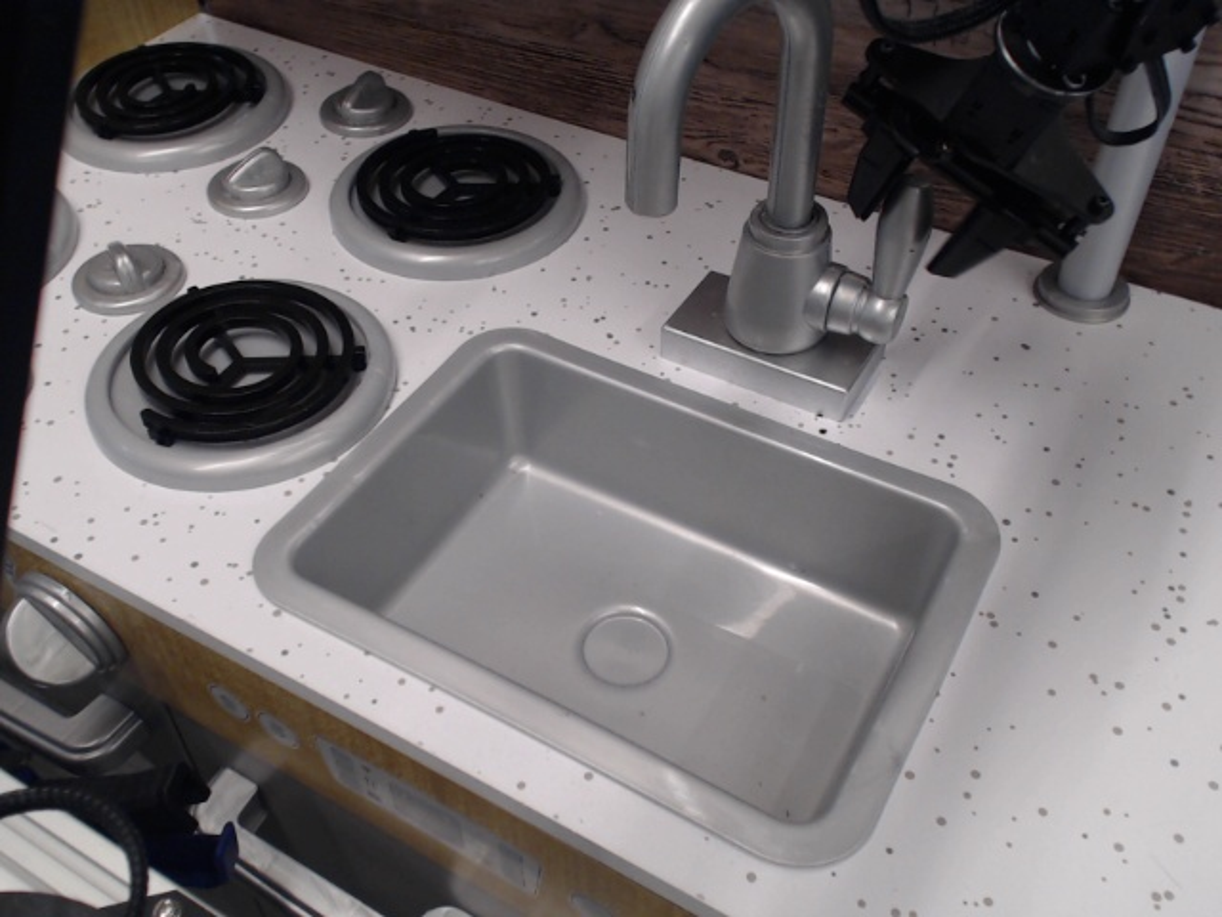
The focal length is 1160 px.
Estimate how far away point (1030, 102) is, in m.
0.38
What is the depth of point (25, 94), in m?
0.12
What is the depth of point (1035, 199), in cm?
41.6
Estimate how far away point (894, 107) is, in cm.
42.2
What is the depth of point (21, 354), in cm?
14.1
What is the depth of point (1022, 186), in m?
0.42
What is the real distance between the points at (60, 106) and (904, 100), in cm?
34.9
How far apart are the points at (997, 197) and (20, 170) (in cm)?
36.7
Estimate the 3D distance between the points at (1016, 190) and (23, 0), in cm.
37.4
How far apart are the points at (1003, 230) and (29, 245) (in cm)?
36.2
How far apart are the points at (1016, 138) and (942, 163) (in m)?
0.04
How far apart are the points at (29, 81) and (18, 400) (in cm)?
4.0
